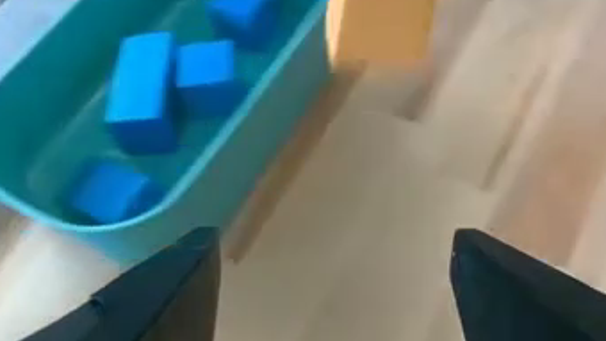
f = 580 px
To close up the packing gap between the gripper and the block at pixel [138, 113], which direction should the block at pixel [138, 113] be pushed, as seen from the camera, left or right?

right

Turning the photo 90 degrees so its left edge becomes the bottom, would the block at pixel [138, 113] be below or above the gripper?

below

